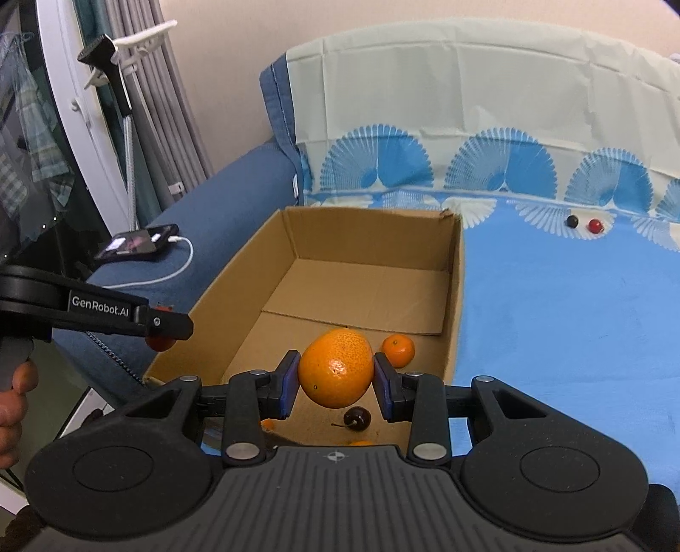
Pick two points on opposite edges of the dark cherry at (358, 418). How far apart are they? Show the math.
Physical span ≈ 2.8 cm
Edge pixels: (343, 418), (371, 418)
Apparent span = 371 − 343 = 28 px
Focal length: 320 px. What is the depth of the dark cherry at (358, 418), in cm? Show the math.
Depth = focal length × physical span ÷ apparent span = 320 × 2.8 ÷ 28 = 32.0 cm
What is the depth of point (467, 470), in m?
0.049
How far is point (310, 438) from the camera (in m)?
0.310
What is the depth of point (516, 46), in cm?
45.6
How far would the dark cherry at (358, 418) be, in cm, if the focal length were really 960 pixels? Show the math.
Depth = focal length × physical span ÷ apparent span = 960 × 2.8 ÷ 28 = 96.0 cm
